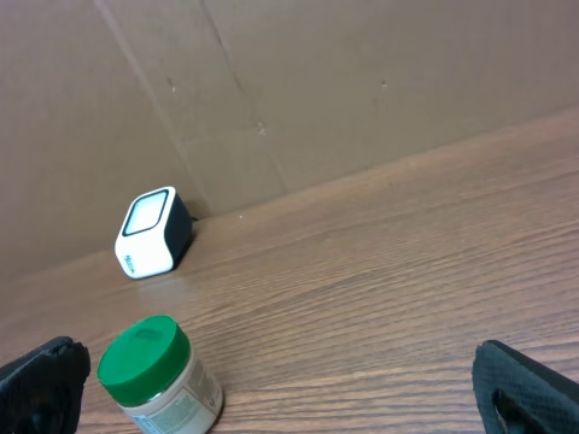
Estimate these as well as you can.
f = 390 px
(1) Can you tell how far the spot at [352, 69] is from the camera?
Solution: About 54.7 cm.
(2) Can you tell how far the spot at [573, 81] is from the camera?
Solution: About 51.5 cm.
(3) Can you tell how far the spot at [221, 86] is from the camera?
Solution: About 58.4 cm.
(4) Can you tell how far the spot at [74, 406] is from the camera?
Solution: About 8.7 cm.
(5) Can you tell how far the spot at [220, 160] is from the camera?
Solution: About 64.7 cm.
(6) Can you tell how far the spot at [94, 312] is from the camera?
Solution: About 55.7 cm.
